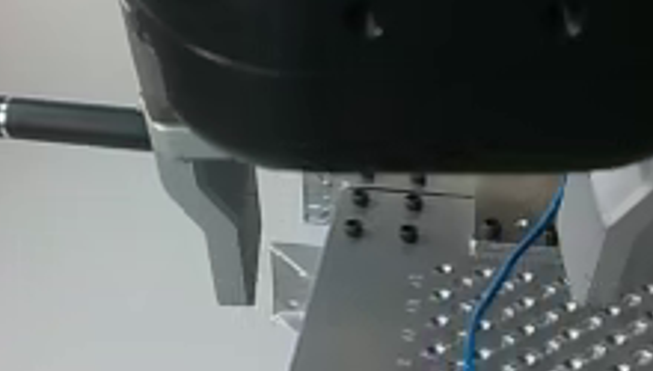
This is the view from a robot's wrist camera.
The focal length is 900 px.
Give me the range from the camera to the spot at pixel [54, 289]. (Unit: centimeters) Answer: The depth is 153.2 cm.
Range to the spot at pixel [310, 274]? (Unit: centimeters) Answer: Maybe 47.7 cm.
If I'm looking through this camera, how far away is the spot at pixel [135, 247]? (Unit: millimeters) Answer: It's roughly 1630 mm from the lens.
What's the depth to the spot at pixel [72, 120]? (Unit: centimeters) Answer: I'd say 64.5 cm.
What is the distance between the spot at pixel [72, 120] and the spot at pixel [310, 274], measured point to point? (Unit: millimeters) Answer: approx 257 mm
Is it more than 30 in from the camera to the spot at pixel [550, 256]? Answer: nope
